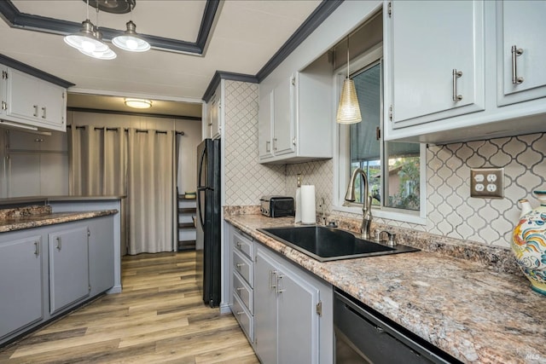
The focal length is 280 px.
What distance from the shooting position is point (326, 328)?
3.48 feet

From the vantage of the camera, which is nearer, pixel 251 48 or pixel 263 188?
pixel 251 48

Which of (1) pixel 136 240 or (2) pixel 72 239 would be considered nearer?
(2) pixel 72 239

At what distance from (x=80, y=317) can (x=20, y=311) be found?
0.50 metres

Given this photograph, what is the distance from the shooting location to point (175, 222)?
15.8ft

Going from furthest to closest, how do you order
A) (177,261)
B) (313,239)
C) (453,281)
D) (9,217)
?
(177,261) → (9,217) → (313,239) → (453,281)

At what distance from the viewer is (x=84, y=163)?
14.5ft

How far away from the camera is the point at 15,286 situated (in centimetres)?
207

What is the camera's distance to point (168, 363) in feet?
6.10

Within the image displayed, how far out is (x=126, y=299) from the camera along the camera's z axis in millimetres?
2883

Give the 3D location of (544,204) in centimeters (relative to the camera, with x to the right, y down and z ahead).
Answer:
(79, 6, 82)

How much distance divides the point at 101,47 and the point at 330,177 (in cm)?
179

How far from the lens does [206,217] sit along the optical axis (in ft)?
8.64

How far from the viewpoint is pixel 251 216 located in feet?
8.71

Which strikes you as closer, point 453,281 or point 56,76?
point 453,281

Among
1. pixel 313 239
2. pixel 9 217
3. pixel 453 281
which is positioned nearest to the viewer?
pixel 453 281

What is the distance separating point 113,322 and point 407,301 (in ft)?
8.41

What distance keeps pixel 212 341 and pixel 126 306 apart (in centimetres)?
113

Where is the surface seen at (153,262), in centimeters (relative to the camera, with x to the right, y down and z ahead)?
(-180, 121, 421)

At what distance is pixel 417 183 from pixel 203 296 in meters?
2.19

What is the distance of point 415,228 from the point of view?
1.45 meters

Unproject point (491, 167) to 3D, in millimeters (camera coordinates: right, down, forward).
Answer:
(873, -58, 1114)

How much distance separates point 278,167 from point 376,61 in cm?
144
